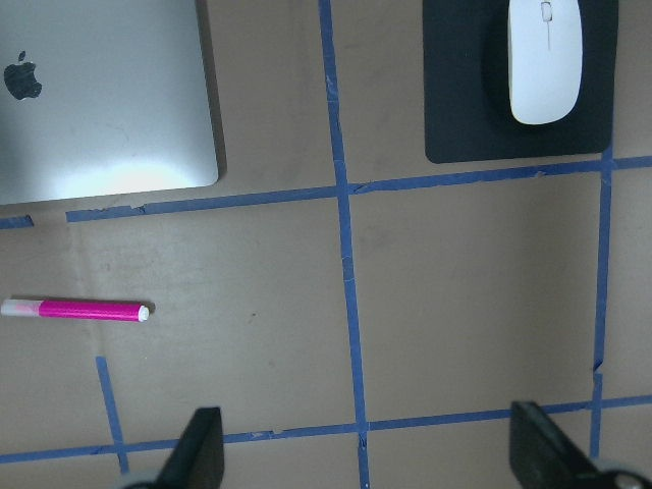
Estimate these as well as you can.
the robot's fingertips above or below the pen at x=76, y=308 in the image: below
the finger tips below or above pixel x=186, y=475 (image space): above
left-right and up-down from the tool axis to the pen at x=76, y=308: 24 centimeters to the left, 3 centimeters down
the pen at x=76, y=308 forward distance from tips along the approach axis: 27 centimeters
